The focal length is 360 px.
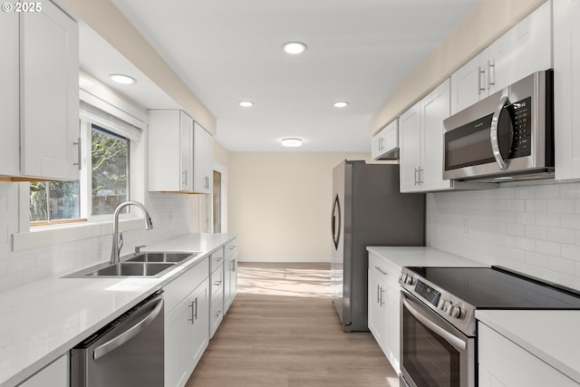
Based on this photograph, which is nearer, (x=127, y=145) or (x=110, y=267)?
(x=110, y=267)

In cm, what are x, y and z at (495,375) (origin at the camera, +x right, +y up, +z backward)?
(76, -67, -133)

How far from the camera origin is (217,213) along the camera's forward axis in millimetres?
6969

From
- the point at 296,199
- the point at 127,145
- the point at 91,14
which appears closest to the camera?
the point at 91,14

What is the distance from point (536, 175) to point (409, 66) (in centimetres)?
158

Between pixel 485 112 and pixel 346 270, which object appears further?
pixel 346 270

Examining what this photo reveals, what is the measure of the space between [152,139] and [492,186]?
9.21 ft

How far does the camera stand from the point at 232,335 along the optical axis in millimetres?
3395

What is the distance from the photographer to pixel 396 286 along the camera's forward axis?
8.38ft

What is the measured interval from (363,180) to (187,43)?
2.02 meters

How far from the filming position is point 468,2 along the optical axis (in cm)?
191

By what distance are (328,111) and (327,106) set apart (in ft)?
0.81

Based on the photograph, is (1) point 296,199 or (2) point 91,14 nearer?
(2) point 91,14

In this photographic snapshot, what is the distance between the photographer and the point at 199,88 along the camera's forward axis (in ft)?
11.0

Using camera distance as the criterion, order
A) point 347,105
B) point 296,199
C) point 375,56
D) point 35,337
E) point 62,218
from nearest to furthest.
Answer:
point 35,337, point 62,218, point 375,56, point 347,105, point 296,199

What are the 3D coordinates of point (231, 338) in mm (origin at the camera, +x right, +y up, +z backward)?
(-541, -1341, -3334)

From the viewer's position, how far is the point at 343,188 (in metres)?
3.67

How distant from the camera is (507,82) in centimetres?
170

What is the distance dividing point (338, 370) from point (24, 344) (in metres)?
2.24

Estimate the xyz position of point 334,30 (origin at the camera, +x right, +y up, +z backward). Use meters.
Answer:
(0.28, 1.01, -2.24)

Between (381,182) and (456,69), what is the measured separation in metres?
1.47

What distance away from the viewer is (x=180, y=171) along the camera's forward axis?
3320 mm

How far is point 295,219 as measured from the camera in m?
7.47
